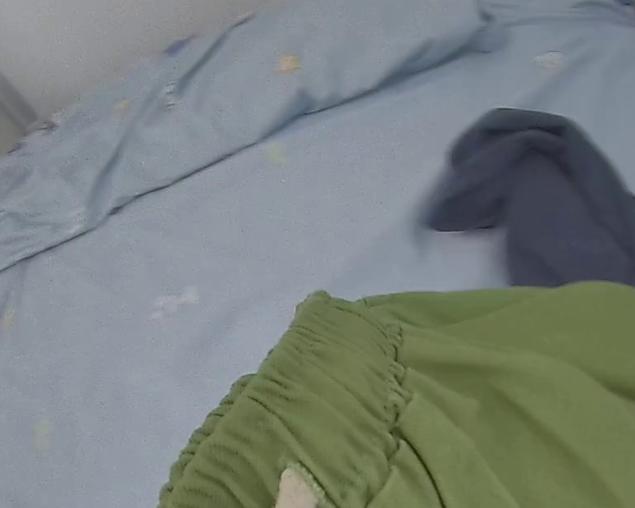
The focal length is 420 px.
Need to know if pixel x=148, y=272 is further from the camera than pixel x=159, y=339. True or false?
Answer:
True.
Which is nearer to us in this shot, pixel x=67, y=220 or pixel x=314, y=194?
Answer:
Pixel x=314, y=194.
What distance separates pixel x=27, y=398 from the camera (inches)?
Answer:
15.3 in.
How far into the scene is pixel x=456, y=43, counting from the camera (inches)?
Answer:
22.0 in.
I need the actual distance from pixel x=27, y=398 to pixel x=159, y=339, not the on-screen one. In inches, please.
Answer:
7.5 in.
